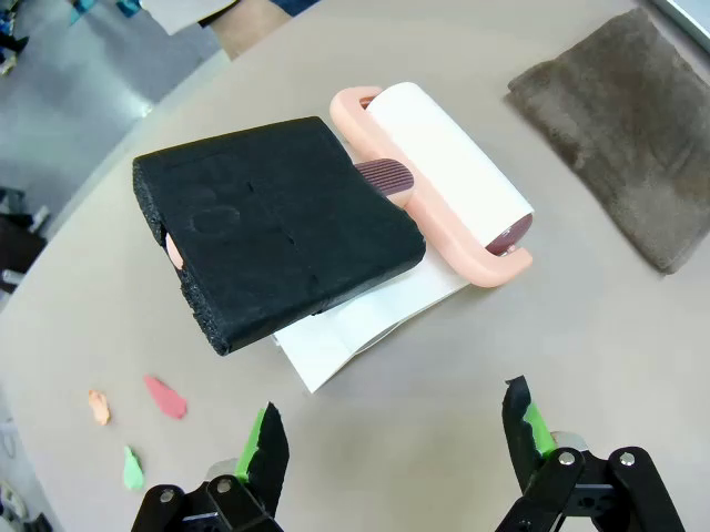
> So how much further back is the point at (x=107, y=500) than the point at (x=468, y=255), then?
roughly 80 mm
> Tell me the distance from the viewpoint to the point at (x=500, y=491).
roughly 212 mm
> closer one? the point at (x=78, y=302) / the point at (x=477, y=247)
the point at (x=477, y=247)
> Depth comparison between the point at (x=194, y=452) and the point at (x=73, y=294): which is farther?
the point at (x=73, y=294)
